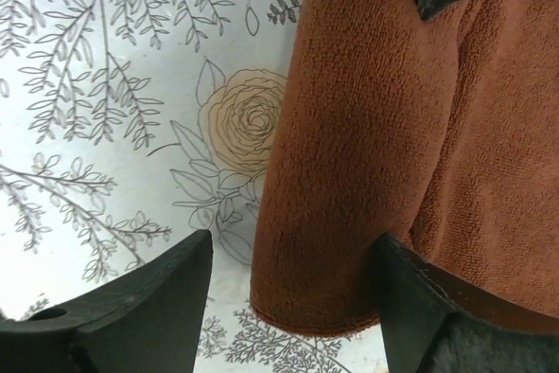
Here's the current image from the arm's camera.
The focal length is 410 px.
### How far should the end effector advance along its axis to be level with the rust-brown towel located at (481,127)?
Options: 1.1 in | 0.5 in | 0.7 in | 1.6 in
1.6 in

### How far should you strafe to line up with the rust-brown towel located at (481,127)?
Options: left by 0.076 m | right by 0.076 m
right by 0.076 m

